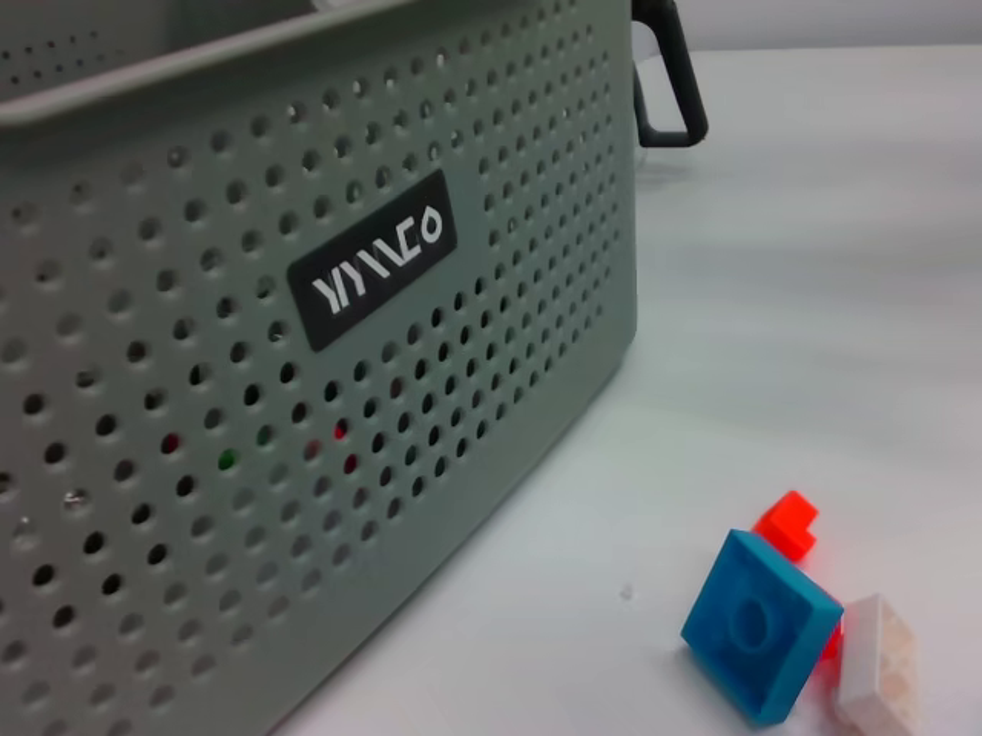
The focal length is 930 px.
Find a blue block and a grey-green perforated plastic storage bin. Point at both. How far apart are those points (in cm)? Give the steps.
Blue block: pixel (761, 621), depth ≈ 22.0 cm
Grey-green perforated plastic storage bin: pixel (247, 456), depth ≈ 20.1 cm
Offset in the image plane ≈ 12.3 cm
Depth offset = 22.0 - 20.1 = 1.9 cm
Straight-line distance = sqrt(offset in the image plane^2 + depth offset^2) = sqrt(12.3^2 + 1.9^2) = 12.4 cm
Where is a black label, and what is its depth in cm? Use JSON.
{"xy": [359, 269], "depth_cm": 21.7}
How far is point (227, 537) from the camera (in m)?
0.201
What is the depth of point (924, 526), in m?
0.267
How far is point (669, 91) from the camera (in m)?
0.716
